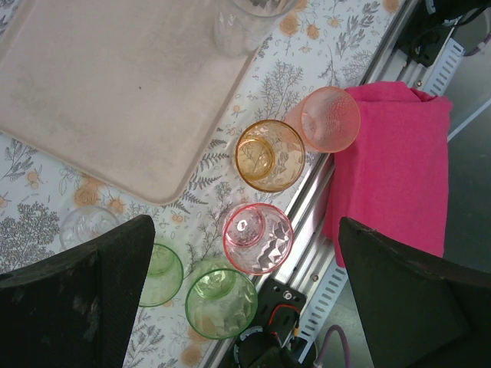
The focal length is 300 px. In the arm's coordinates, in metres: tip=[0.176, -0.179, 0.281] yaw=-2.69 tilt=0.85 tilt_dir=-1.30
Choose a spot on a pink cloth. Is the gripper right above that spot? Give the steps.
Pink cloth: at (391, 175)
Going straight down, the gripper lands at: (207, 191)
Gap right in the image ~ 0.256 m
Gap up in the image ~ 0.021 m
Image right, in the arm's axes = (cos(yaw), sin(yaw)) = (cos(-2.69), sin(-2.69)) = (-0.900, -0.436)
Image up, in the arm's axes = (-sin(yaw), cos(yaw)) = (0.436, -0.900)
Move = gap right * image right + gap up * image up = 0.256 * (-0.900, -0.436) + 0.021 * (0.436, -0.900) = (-0.221, -0.131) m
Target = tip + move = (0.176, -0.179) + (-0.221, -0.131) = (-0.045, -0.310) m
Distance to move = sqrt((-0.221)**2 + (-0.131)**2) = 0.257 m
Lined up (within 0.02 m)? 0.257 >= 0.02, so no
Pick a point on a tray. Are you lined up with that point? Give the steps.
Tray: at (118, 87)
Going straight down, the gripper lands at: (207, 191)
Gap right in the image ~ -0.115 m
Gap up in the image ~ 0.136 m
Image right, in the arm's axes = (cos(yaw), sin(yaw)) = (cos(-2.69), sin(-2.69)) = (-0.900, -0.436)
Image up, in the arm's axes = (-sin(yaw), cos(yaw)) = (0.436, -0.900)
Move = gap right * image right + gap up * image up = -0.115 * (-0.900, -0.436) + 0.136 * (0.436, -0.900) = (0.163, -0.072) m
Target = tip + move = (0.176, -0.179) + (0.163, -0.072) = (0.339, -0.251) m
Distance to move = sqrt(0.163**2 + (-0.072)**2) = 0.178 m
Lined up (within 0.02 m)? 0.178 >= 0.02, so no
